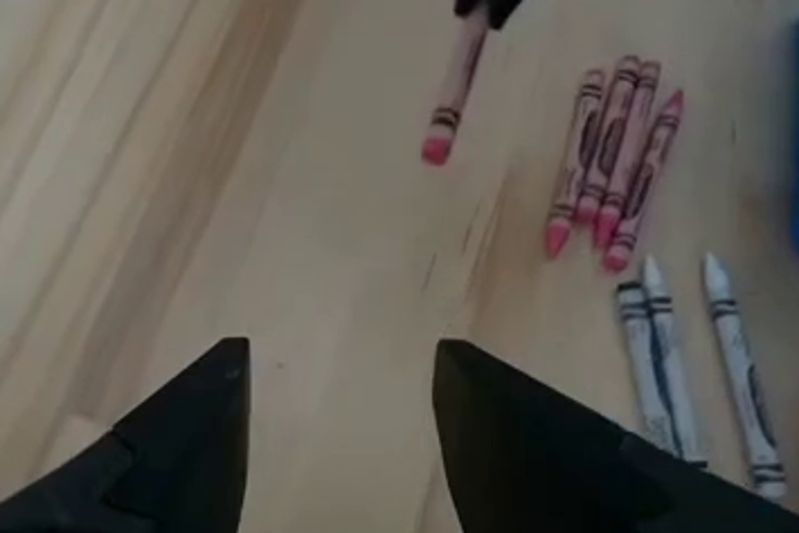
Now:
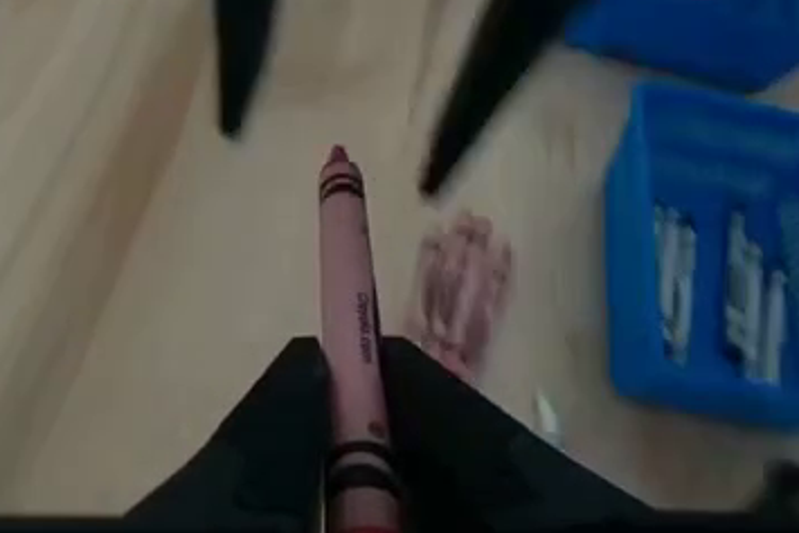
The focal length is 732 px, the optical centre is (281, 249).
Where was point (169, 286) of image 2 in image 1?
[303, 130]
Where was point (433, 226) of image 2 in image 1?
[594, 71]
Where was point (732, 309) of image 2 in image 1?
out of view
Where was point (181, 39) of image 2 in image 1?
out of view
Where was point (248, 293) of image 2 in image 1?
[387, 139]
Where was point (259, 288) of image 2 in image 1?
[399, 134]
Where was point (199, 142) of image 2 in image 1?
out of view
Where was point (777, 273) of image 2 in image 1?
out of view
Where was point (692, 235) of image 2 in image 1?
out of view
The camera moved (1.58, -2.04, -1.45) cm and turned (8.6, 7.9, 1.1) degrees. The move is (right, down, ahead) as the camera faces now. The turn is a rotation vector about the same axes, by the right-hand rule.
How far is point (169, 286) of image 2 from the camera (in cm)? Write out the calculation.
Same point in image 1: (303, 130)
Lens distortion: small
Corrected for the turn = (303, 130) rotated by (-8.6, -7.9, -1.1) degrees = (201, 241)
Parallax in y = 241 - 286 = -45 px
Pixels from centre = 241 - 249 = -8 px
Depth = (focal length * move down - pixels from centre * move ahead) / parallax = (732 * (-2.04) - (-8) * (-1.45)) / (-45) = (-1493.28 - 11.6) / (-45) = -1504.88 / (-45) = 33.4 cm
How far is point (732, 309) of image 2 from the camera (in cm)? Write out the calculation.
Same point in image 1: out of view, so can't triangulate
Depth: about 34.2 cm
